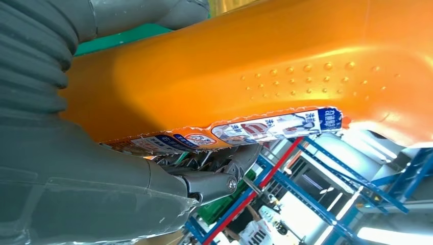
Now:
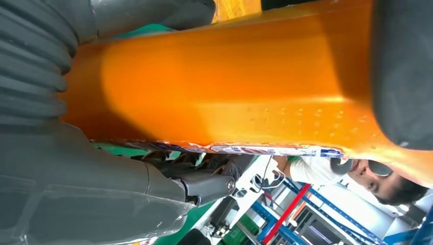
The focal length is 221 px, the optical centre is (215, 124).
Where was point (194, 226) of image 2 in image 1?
hidden
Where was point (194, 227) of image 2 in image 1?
hidden
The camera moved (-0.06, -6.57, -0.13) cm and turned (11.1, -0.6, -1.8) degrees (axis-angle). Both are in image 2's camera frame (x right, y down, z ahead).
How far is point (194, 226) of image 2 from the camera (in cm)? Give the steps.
In image 1: hidden, so can't triangulate
Depth by eye ≈ 84.5 cm
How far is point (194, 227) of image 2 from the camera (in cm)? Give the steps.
In image 1: hidden, so can't triangulate
Depth by eye ≈ 84.5 cm
